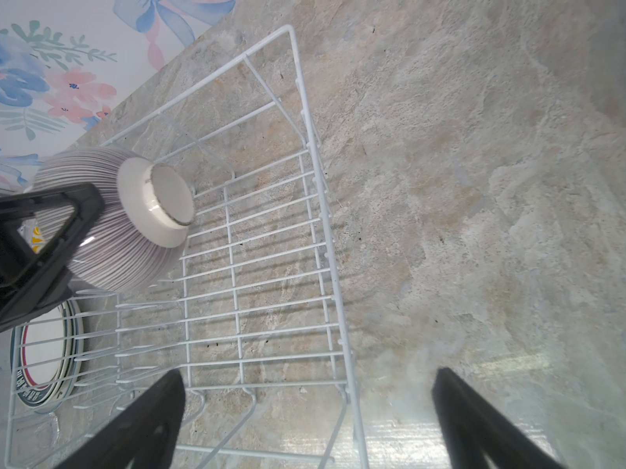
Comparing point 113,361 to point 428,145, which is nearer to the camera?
point 428,145

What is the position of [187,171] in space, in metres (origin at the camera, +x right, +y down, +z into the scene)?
(-0.196, -0.092, 0.408)

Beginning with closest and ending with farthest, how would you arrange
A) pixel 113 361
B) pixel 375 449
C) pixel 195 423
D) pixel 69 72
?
pixel 375 449, pixel 195 423, pixel 113 361, pixel 69 72

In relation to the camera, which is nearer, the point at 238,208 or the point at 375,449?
the point at 375,449

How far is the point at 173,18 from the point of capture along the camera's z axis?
0.418 m

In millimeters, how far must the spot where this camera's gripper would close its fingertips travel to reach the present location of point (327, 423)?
224

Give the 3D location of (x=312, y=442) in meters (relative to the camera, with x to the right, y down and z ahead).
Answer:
(-0.001, 0.205, 0.277)

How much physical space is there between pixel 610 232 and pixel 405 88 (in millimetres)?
209

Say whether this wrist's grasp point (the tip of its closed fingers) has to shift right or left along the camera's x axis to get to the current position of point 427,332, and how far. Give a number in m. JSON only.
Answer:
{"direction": "right", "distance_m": 0.108}

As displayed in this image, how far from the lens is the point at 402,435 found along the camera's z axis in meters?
0.244

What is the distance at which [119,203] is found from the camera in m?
0.179

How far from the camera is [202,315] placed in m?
0.358

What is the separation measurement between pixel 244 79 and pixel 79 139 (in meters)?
0.440

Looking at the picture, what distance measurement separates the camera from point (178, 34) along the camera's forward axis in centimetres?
44.1

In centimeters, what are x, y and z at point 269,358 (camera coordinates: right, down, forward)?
(-4.9, 12.9, 29.1)

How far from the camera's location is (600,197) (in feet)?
0.689

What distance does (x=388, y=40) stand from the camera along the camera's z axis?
11.76 inches

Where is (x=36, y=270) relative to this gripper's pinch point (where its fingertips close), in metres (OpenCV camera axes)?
(-0.155, -0.032, 0.053)

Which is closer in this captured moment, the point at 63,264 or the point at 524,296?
the point at 63,264

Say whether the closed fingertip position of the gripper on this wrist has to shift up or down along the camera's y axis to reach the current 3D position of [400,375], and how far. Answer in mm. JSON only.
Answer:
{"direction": "down", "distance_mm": 75}

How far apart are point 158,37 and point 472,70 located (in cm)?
47.9

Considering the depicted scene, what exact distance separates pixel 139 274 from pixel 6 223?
79 mm

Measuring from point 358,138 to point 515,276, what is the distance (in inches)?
7.72

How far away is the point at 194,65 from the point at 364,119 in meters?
0.321

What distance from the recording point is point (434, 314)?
246mm

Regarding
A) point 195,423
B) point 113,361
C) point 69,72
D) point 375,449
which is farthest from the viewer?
point 69,72

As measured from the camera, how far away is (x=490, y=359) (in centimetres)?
22.5
